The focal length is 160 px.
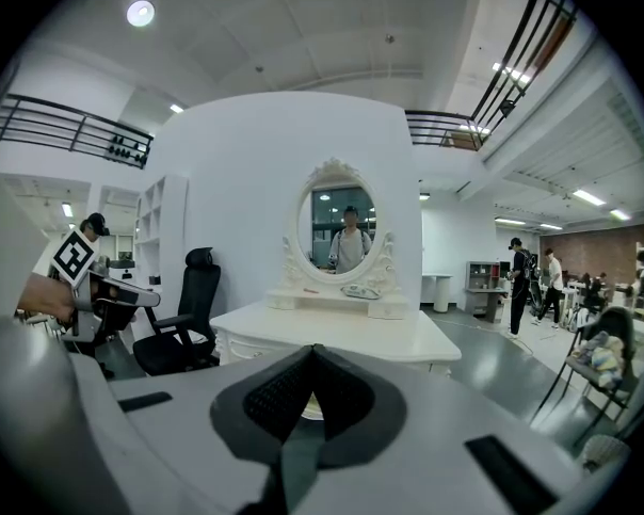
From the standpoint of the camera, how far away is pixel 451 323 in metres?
2.23

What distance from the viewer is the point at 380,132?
81.1cm

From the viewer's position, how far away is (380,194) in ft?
2.65

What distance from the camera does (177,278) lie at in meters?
1.22

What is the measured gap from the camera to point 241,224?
3.448 feet

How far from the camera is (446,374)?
14.30 inches

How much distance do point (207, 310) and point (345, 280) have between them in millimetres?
962

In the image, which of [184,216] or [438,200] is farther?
[438,200]

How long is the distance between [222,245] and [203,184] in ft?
2.15

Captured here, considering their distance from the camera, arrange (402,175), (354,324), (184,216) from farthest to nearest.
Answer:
(184,216), (402,175), (354,324)

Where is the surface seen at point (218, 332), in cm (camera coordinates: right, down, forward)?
(-46.7, 33.1, 60.3)

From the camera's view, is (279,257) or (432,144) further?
(432,144)

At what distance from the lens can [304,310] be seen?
81.4 centimetres

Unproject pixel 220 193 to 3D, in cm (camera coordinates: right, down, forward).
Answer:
(-80.5, -52.3, 112.3)

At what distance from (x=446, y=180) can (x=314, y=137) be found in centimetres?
278.5

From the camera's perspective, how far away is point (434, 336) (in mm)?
479

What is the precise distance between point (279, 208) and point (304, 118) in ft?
2.17

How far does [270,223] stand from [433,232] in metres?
3.48

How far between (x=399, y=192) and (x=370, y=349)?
2.490 ft

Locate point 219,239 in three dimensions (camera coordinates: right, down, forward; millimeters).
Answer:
(-793, -150, 1120)

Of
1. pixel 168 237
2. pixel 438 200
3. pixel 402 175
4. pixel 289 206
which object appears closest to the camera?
pixel 402 175

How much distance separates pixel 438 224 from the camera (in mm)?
3084

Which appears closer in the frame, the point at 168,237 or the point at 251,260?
the point at 251,260
